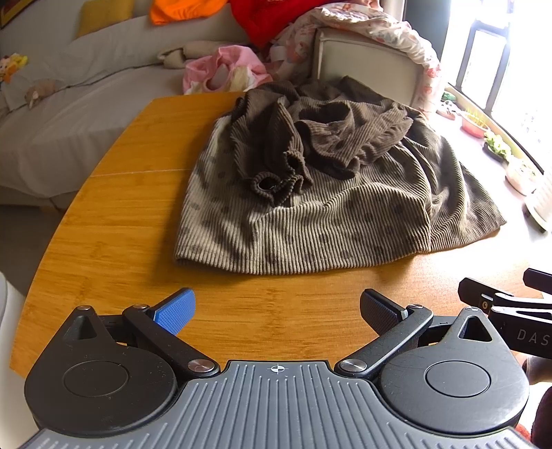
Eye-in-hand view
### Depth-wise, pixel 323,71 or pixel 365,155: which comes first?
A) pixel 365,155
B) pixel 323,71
A

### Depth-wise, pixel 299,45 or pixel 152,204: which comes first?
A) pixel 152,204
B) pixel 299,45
A

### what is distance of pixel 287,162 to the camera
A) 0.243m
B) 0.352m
A

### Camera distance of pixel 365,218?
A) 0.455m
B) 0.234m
B

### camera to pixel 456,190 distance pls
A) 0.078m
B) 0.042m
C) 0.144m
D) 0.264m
D

